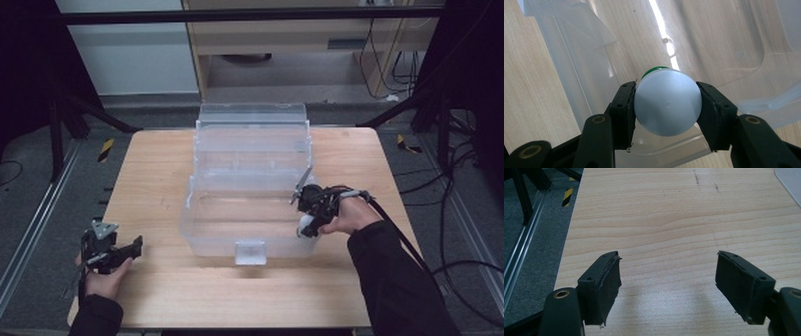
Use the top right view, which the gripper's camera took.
For my depth test, please say which of the small can located at (666,106) and the spot at pixel (669,13) is the farther object. Answer: The farther one is the spot at pixel (669,13).
how far is the spot at pixel (563,75) from the small can located at (666,106) in real life
Answer in centimeters. Answer: Approximately 14.2 centimeters.
What's the range from the camera to the spot at pixel (764,31)? Answer in centimeters. Answer: Around 17.6 centimeters.
Where along the depth axis is the spot at pixel (534,21), counting from the camera? Answer in centimeters. Answer: About 16.9 centimeters.
Who's farther from the camera here, the spot at pixel (698,89) or the spot at pixel (729,159)? Answer: The spot at pixel (729,159), I'd say.
Depth to the spot at pixel (563,75), please. Answer in centimeters. Answer: That's 17.4 centimeters.
I need to know: is the spot at pixel (657,38) over 12 centimeters from the camera? Answer: yes
Using depth, how far is the spot at pixel (657,38) from the spot at pixel (534,21)? Answer in centimeters. Answer: The distance is about 13.9 centimeters.
